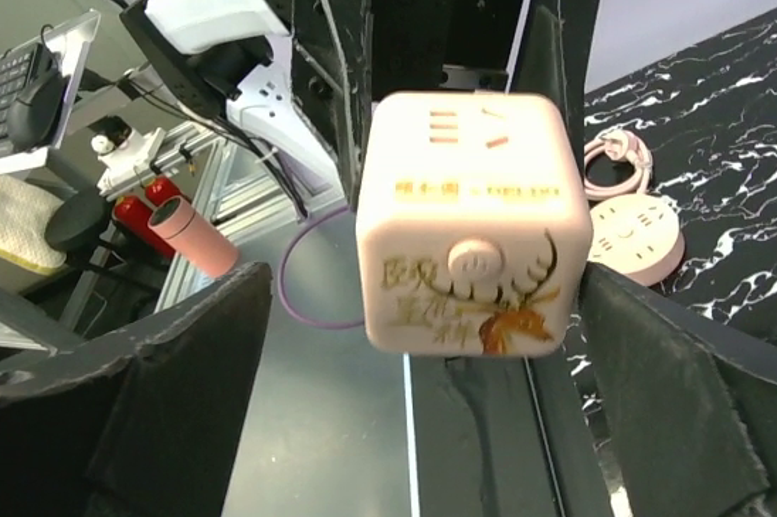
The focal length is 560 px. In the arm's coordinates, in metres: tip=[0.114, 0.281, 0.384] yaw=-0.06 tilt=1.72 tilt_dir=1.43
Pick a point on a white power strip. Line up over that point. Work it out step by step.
White power strip: pixel (475, 220)
Spot straight below the gripper: (422, 273)
Gap right in the picture ~ 0.023 m
Gap up in the picture ~ -0.009 m, ignoring height (the point only appears above the landing spot because of the viewpoint)
Picture right, in the arm's axes = (cos(yaw), sin(yaw)) = (cos(-0.06), sin(-0.06)) = (0.998, -0.060)
Picture up, in the arm's axes = (-sin(yaw), cos(yaw)) = (0.060, 0.998)
Move = gap right * picture right + gap up * picture up = 0.023 * (0.998, -0.060) + (-0.009) * (0.060, 0.998) = (0.022, -0.010) m
Goal = tip + move = (0.114, 0.281) + (0.022, -0.010) = (0.136, 0.271) m
Length of the move = sqrt(0.022**2 + (-0.010)**2) = 0.024 m
Lined up to begin with (within 0.02 m)? 0.024 >= 0.02, so no
